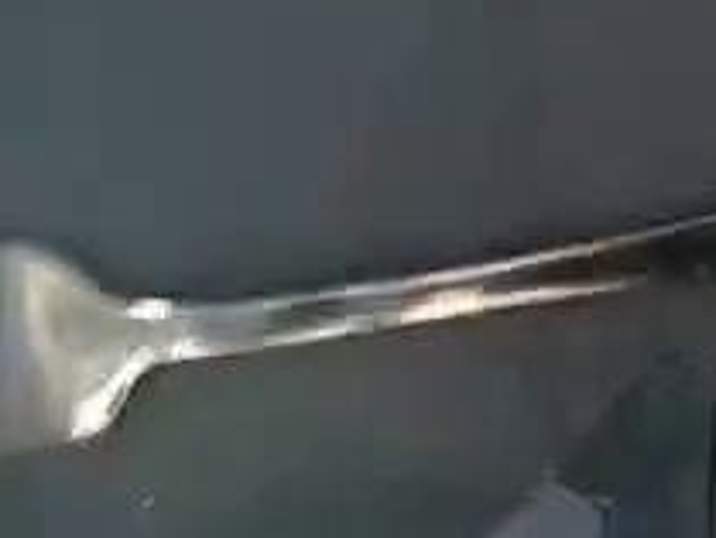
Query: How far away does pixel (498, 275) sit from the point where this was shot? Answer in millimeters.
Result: That's 114 mm.
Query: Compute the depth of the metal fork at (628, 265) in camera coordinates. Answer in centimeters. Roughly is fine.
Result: Around 11 cm.
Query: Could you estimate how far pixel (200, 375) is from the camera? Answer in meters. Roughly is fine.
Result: Depth: 0.13 m.
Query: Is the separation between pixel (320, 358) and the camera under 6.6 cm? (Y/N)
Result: N
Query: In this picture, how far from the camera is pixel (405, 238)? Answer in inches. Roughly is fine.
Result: Roughly 5 in.
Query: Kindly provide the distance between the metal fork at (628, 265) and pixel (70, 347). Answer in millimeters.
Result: Estimated: 63 mm.
